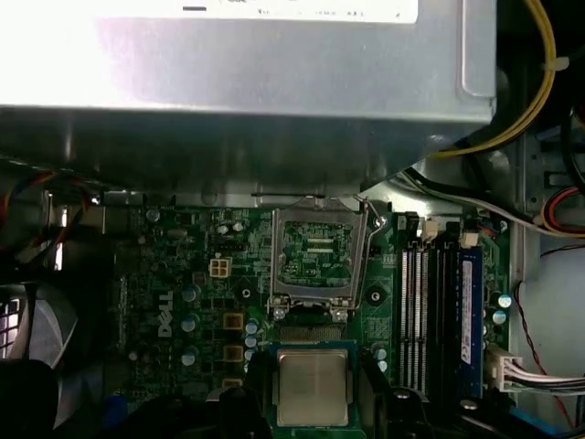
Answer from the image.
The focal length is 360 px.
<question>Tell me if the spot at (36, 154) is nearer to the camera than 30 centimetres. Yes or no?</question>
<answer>Yes</answer>
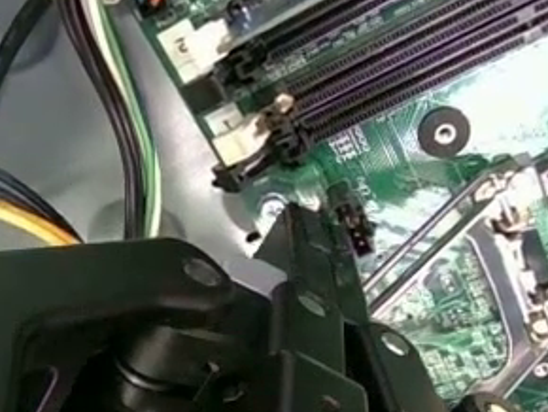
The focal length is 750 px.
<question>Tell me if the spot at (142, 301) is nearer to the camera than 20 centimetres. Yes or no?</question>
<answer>Yes</answer>
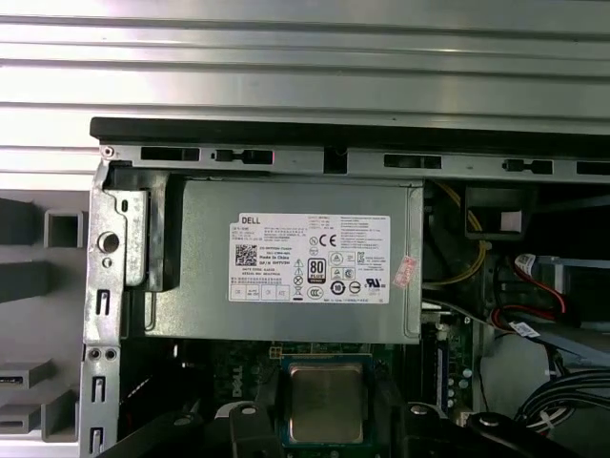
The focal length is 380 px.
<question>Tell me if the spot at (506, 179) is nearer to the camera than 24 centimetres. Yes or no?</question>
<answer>Yes</answer>
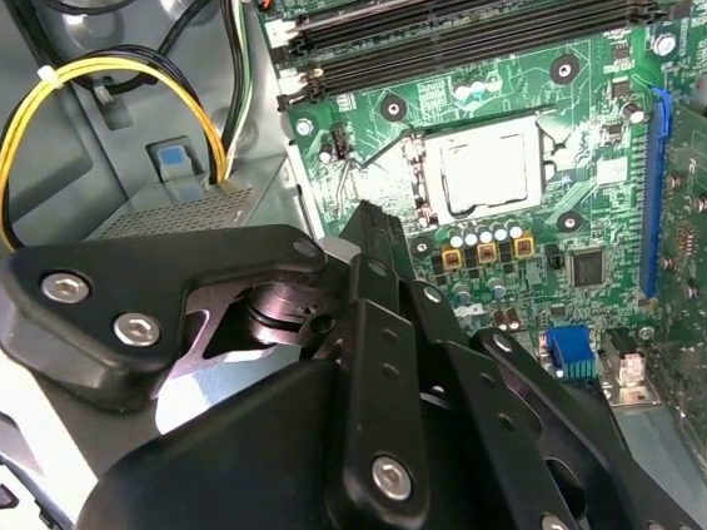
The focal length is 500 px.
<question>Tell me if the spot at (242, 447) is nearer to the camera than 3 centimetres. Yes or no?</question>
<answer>No</answer>
